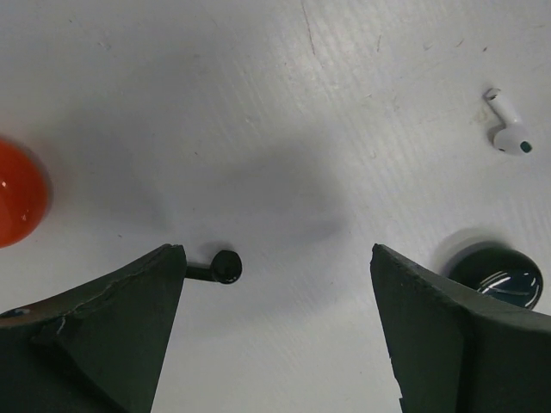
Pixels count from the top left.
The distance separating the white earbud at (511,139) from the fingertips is 4.6 inches.
